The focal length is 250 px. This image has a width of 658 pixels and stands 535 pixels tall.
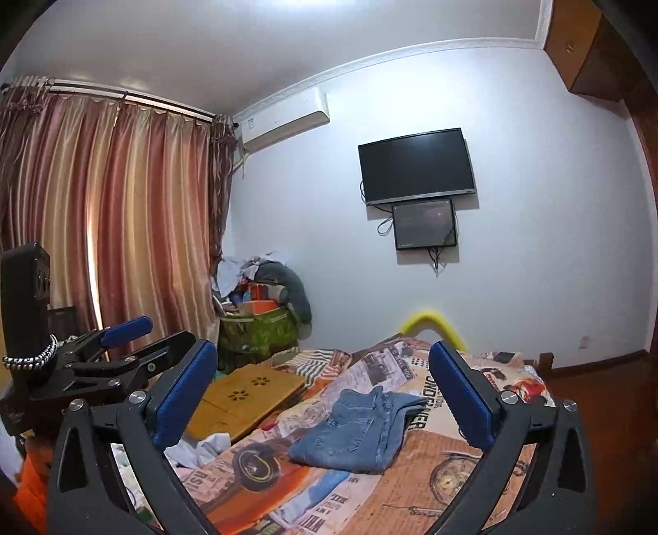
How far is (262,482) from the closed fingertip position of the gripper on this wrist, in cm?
48.6

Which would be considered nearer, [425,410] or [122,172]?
[425,410]

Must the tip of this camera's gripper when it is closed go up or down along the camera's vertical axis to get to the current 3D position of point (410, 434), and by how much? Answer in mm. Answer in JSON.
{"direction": "down", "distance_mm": 329}

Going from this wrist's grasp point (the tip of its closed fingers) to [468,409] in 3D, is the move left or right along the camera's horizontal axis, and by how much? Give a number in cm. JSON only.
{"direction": "right", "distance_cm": 6.3}

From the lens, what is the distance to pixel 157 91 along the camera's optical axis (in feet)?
4.462

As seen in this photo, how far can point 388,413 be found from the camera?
0.503 m

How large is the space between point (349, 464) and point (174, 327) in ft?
5.423

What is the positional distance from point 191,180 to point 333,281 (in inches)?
58.62

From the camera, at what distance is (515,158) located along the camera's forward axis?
1157mm

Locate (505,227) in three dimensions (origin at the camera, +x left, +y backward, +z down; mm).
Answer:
(-1144, -1269, -287)

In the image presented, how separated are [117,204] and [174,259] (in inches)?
24.63

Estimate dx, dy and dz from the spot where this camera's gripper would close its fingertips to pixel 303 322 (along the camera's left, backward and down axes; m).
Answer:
(0.150, -1.840, 0.354)

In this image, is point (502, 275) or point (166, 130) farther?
point (166, 130)

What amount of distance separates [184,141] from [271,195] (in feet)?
3.231

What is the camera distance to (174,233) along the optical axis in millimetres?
1703

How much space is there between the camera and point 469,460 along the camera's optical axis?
343 millimetres

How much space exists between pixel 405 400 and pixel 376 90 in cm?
197.9

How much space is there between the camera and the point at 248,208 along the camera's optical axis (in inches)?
88.76

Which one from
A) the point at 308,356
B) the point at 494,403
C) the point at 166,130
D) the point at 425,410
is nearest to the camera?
the point at 494,403

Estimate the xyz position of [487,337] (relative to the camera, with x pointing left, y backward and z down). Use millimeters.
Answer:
(-1091, -1381, 423)

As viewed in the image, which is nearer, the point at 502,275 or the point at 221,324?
the point at 502,275

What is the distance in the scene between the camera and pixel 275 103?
1921mm

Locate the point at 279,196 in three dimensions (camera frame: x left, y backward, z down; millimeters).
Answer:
(367, -2066, -656)

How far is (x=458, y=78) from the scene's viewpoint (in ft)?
3.999

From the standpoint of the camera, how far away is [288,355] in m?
1.313

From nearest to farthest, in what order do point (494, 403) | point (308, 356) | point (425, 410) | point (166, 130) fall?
point (494, 403) < point (425, 410) < point (308, 356) < point (166, 130)

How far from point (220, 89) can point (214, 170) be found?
2.548 ft
